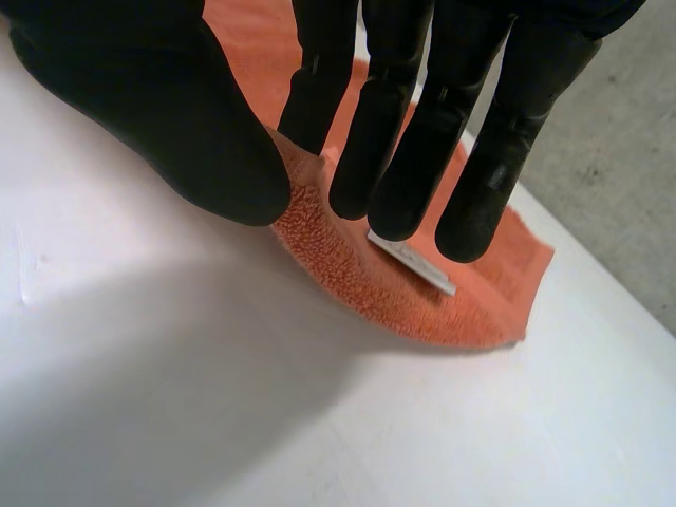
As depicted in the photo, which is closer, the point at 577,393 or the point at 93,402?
the point at 93,402

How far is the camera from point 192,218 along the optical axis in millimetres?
198

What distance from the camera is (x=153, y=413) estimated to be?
13.3cm

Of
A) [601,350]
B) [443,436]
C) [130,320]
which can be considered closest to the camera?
[130,320]

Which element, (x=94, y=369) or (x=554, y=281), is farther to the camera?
(x=554, y=281)

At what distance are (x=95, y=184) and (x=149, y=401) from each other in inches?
3.92

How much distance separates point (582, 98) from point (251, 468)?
610 millimetres

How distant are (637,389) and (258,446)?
37.5 cm

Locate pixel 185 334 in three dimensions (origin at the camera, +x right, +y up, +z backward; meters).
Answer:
(-0.056, -0.032, -0.157)

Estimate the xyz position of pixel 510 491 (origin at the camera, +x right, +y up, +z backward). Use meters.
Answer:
(0.087, -0.119, -0.203)

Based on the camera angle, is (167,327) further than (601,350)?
No

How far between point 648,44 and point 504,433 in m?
0.526

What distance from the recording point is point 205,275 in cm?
18.0

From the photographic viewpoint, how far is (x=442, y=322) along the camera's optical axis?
0.249 metres

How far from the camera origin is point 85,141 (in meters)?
0.192

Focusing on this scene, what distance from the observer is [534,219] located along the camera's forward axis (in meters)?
0.539

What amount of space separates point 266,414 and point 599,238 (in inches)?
22.61

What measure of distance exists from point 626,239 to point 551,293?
0.241 m

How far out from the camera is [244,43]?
12.66 inches

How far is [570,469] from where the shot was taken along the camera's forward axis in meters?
0.242

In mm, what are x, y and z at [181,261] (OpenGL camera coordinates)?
(-66, -5, -178)

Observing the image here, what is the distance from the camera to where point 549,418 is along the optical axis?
261mm

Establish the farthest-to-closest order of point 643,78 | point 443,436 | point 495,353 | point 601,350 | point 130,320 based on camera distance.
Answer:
point 643,78 > point 601,350 > point 495,353 > point 443,436 > point 130,320
